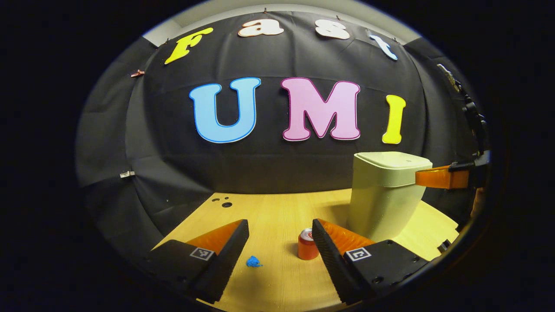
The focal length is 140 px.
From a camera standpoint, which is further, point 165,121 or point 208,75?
point 165,121

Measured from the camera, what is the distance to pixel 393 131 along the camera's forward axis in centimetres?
52.6

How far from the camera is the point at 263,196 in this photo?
710 mm

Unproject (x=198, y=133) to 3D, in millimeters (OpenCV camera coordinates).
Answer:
(-379, -149, 575)

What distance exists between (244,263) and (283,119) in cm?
61.5

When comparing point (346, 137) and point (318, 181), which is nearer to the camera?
point (346, 137)

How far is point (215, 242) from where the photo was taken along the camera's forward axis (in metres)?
0.091

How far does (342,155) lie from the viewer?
2.029 ft

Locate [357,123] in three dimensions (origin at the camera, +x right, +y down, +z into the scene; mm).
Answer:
(373, -201, 559)

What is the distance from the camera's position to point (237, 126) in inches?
22.38

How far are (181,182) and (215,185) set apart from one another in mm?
218

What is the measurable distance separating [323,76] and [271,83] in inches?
9.38

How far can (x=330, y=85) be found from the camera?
0.504 meters

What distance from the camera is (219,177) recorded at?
2.204 feet

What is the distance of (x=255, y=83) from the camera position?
507 millimetres

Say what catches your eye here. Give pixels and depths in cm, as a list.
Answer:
- upright red pop can (307, 245): 26.1 cm
- small blue crumpled paper (253, 261): 28.5 cm

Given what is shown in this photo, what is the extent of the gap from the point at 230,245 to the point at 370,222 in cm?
34.9
